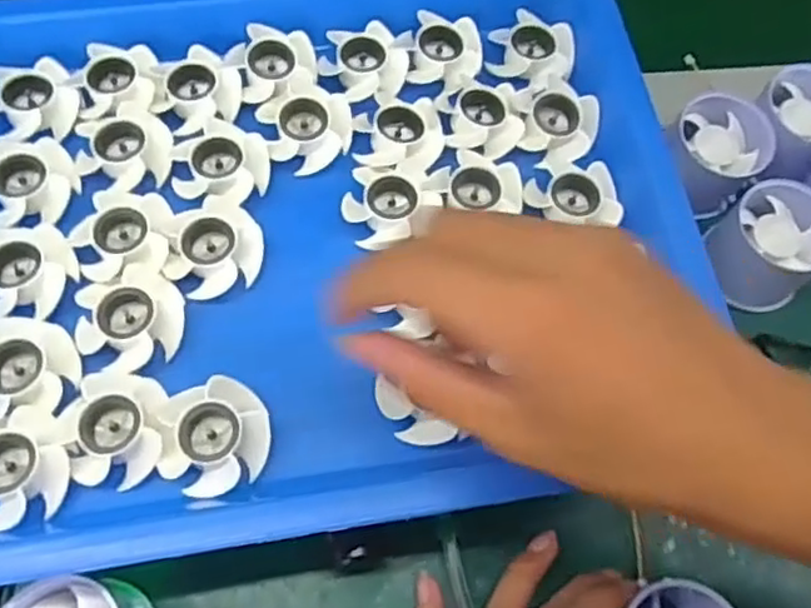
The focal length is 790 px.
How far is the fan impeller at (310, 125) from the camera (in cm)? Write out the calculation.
Endpoints: (256, 119), (352, 119)
Physical span ~ 4.6 cm
Span in the image = 352 - 256 = 96 px
Depth = focal length * physical span / span in the image = 790 * 4.6 / 96 = 37.9 cm
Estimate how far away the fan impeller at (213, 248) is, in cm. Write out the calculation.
Endpoints: (212, 196), (212, 299)
Physical span ~ 4.6 cm
Span in the image = 299 - 196 = 103 px
Depth = focal length * physical span / span in the image = 790 * 4.6 / 103 = 35.3 cm
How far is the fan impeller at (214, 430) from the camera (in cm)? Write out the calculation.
Endpoints: (214, 376), (214, 499)
Physical span ~ 4.8 cm
Span in the image = 499 - 376 = 123 px
Depth = focal length * physical span / span in the image = 790 * 4.8 / 123 = 30.8 cm
